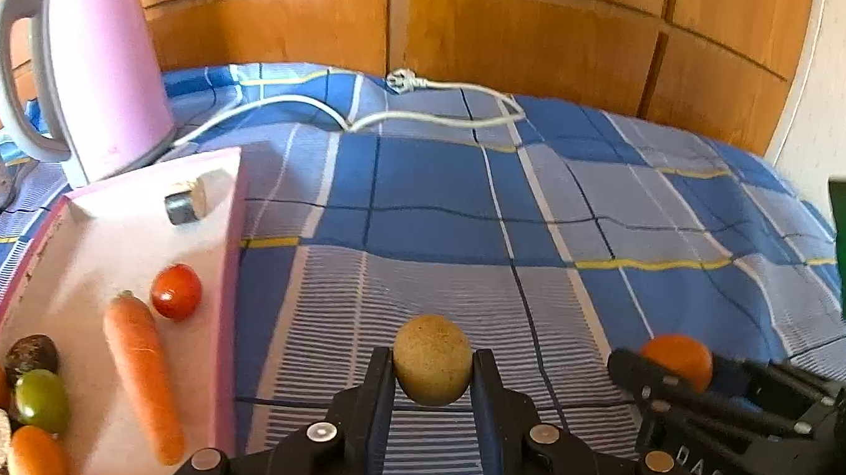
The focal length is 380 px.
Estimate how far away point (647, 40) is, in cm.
43.0
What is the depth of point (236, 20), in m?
0.380
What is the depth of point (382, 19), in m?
0.410
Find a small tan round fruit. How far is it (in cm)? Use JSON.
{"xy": [432, 351], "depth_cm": 10.5}
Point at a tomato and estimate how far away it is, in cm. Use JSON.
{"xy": [175, 295], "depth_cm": 16.5}
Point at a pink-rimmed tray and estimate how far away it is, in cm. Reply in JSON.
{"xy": [106, 236], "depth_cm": 22.2}
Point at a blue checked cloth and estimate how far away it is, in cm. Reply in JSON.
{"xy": [574, 233], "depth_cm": 27.0}
